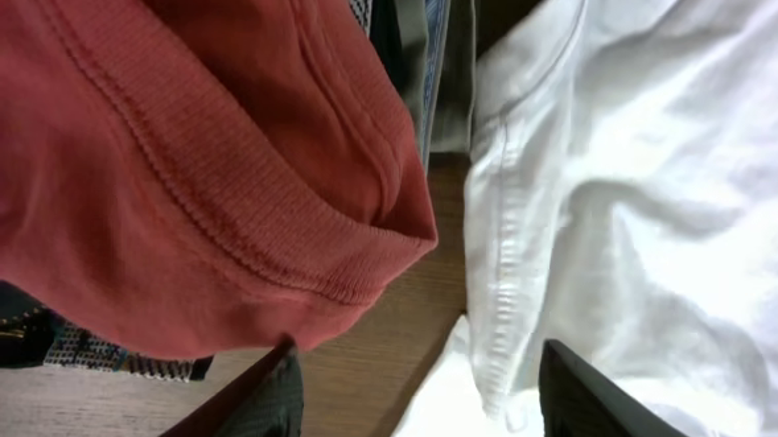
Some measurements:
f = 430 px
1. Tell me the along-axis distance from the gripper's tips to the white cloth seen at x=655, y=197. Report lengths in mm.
About 103 millimetres.
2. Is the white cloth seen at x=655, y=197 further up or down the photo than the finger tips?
In the photo, the white cloth seen at x=655, y=197 appears further up.
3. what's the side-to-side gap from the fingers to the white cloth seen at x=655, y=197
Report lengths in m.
Just about 0.104 metres right.
